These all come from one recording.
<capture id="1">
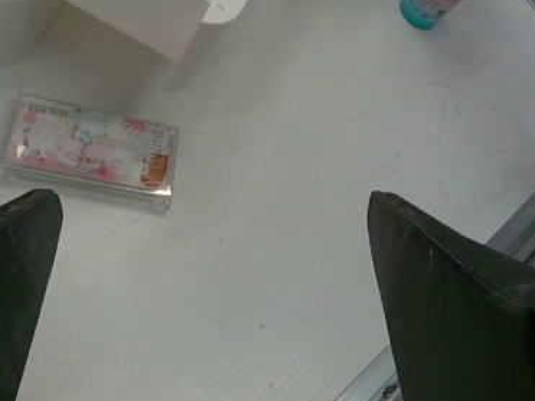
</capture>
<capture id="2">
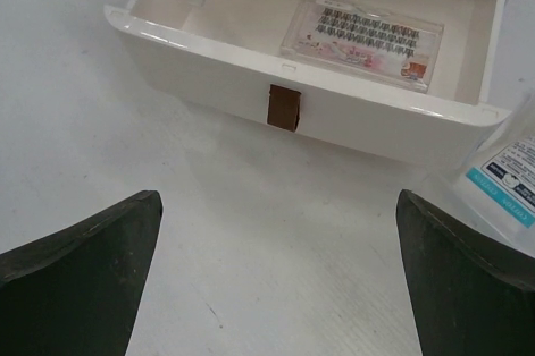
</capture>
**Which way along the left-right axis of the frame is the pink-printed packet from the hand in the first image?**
left

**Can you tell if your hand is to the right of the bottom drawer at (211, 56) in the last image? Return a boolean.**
true

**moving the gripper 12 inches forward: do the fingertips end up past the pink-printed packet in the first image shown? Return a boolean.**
true

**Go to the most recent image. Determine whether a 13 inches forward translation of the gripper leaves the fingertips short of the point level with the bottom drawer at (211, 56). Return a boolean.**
false

